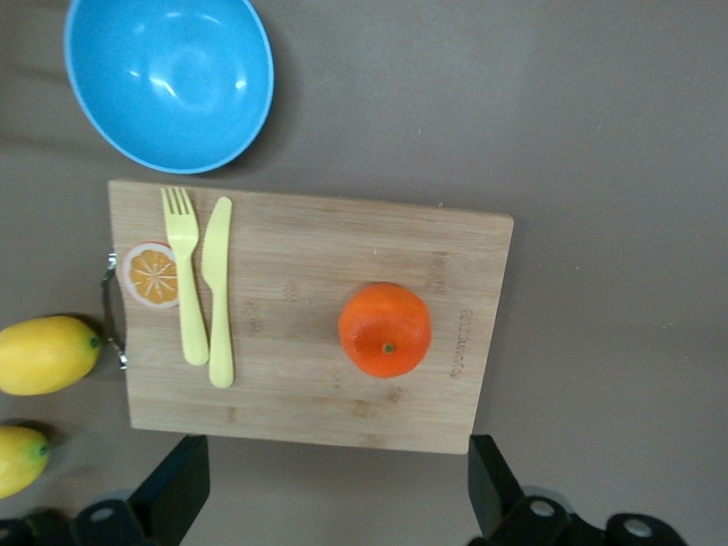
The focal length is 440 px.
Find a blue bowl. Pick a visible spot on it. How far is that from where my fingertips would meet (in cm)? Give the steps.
Where the fingertips would meet: at (340, 444), depth ≈ 16.4 cm
Blue bowl: at (171, 74), depth ≈ 33.0 cm
Forward = object depth - fingertip depth = 33.0 - 16.4 = 16.6 cm
Right of the fingertips ≈ -13.8 cm
Down from the fingertips ≈ -21.6 cm
Straight-line distance = √(forward² + right² + down²) = √(16.6² + (-13.8)² + (-21.6)²) = 30.5 cm
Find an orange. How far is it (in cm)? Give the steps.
Position in the image: (385, 330)
Edges: (353, 297), (419, 363)
Size in the image = √((419 - 353)² + (363 - 297)²) = 93 px
Physical size ≈ 7.3 cm
Depth = focal length · physical size / size in the image = 440 · 7.3 / 93 = 34.5 cm
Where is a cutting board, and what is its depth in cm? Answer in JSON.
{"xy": [304, 250], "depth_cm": 37.1}
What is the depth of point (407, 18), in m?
0.331
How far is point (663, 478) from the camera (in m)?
0.463
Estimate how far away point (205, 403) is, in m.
0.418
